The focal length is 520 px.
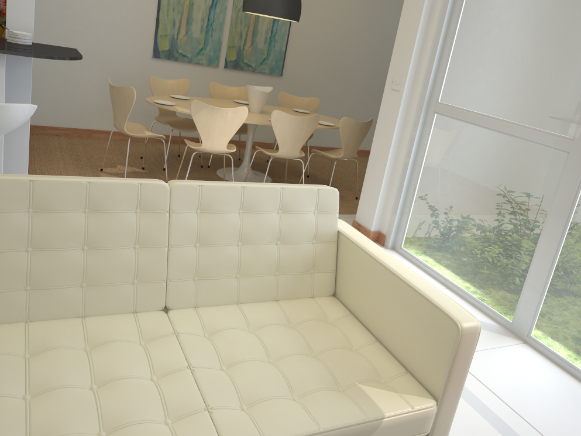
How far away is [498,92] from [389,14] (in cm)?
436

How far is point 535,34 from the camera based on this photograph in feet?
10.4

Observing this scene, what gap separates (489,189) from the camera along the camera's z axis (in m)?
3.51

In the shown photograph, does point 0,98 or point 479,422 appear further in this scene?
point 0,98

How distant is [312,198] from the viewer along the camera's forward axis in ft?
7.57

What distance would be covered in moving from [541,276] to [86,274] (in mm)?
2596

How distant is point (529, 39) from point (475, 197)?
109 cm

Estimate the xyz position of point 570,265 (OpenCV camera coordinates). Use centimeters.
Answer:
(162, 27, 301)

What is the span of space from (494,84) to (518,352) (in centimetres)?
173

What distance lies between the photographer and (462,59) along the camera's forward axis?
370cm

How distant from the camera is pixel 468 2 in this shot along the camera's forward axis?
11.9 feet

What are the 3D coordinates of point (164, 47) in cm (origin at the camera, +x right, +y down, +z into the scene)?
(-150, -204, 608)

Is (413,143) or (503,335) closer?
(503,335)

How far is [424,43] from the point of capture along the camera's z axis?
12.9 ft

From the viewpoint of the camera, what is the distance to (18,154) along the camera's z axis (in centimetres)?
359

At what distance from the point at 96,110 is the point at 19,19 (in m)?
2.81

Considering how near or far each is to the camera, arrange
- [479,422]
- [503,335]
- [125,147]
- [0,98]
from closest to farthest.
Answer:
[479,422], [0,98], [503,335], [125,147]

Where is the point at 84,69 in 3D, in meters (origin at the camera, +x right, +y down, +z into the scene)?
(-2.34, -1.69, 5.81)

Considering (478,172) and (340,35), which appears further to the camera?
(340,35)

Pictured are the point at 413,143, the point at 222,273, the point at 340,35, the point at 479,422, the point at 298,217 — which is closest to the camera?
the point at 222,273

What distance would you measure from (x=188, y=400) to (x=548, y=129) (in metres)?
2.63

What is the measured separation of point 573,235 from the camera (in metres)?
2.98

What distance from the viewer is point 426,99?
3960 millimetres
